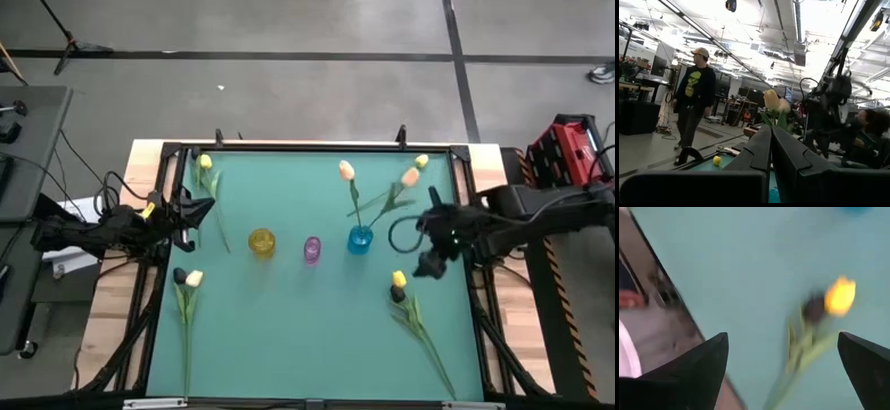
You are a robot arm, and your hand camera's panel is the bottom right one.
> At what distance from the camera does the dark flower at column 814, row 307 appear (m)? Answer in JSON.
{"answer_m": 0.283}
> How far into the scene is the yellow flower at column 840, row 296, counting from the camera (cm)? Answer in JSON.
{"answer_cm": 24.9}
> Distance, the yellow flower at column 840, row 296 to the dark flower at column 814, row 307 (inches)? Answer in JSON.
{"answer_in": 1.8}
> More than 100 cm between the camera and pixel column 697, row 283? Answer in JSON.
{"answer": false}
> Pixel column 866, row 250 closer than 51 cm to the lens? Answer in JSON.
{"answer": true}
